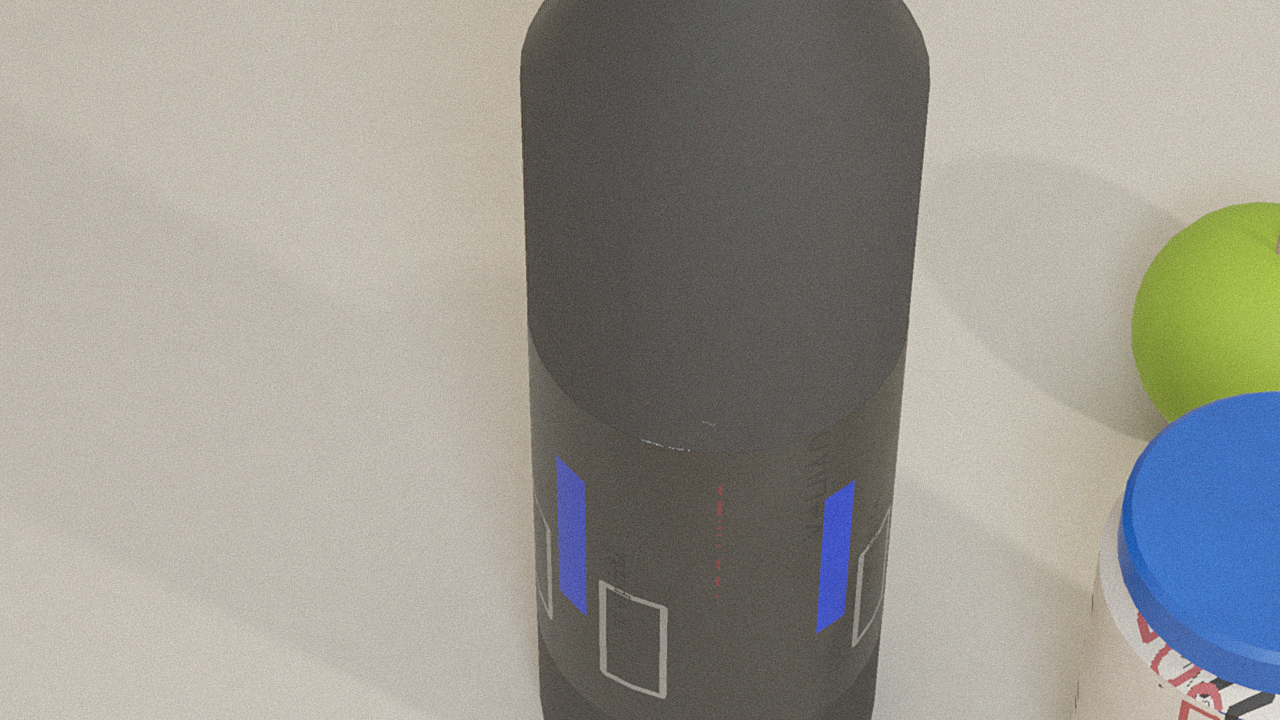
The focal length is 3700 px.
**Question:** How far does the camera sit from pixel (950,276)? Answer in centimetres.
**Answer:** About 106.1 cm from the camera.

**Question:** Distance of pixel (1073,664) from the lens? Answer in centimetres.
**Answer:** Somewhere near 97.5 cm.

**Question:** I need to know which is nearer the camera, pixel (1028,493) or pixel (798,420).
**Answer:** Pretty sure it's pixel (798,420).

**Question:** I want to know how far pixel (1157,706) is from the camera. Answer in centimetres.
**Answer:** Roughly 83.8 cm from the viewpoint.

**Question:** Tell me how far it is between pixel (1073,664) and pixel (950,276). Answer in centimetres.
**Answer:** 13.8 cm

